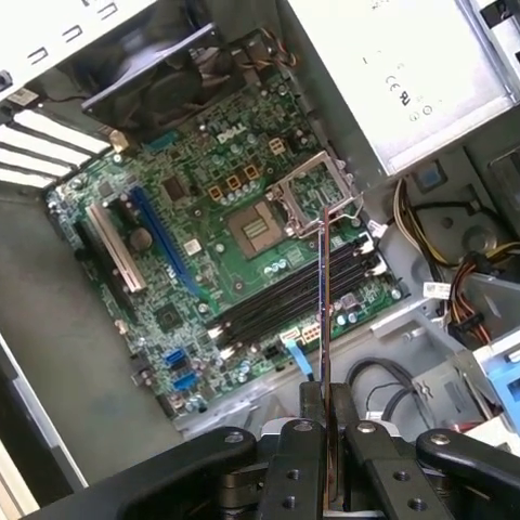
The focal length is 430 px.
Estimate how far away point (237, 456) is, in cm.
10.3
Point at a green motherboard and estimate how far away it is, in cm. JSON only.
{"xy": [209, 230], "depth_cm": 38.2}
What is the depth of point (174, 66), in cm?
25.3
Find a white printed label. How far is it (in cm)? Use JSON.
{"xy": [432, 289], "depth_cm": 34.8}
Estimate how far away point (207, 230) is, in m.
0.383
